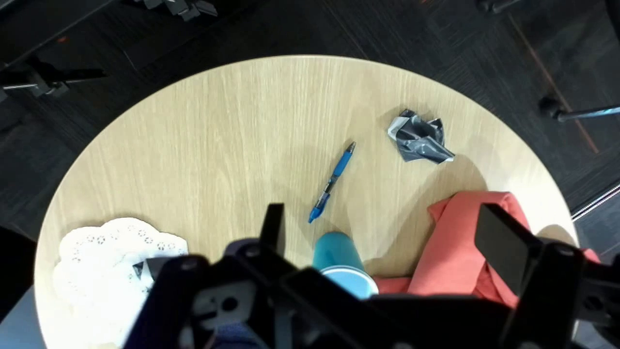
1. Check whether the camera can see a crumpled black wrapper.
Yes
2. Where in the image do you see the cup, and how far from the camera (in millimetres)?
(335, 252), 466 mm
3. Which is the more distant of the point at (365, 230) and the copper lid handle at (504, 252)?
Not in this picture
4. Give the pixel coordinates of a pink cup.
Pink cup not visible
